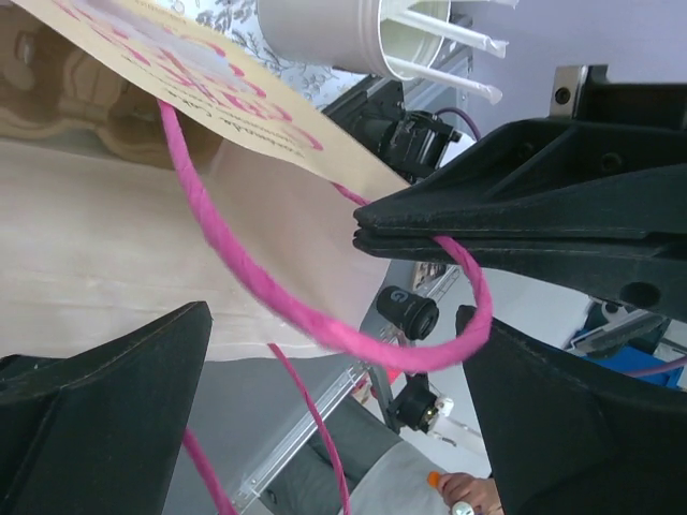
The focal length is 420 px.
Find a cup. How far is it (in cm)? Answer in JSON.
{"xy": [345, 34], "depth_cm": 35.9}
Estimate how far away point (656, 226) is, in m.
0.111
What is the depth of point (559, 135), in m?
0.142
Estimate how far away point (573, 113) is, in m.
0.155
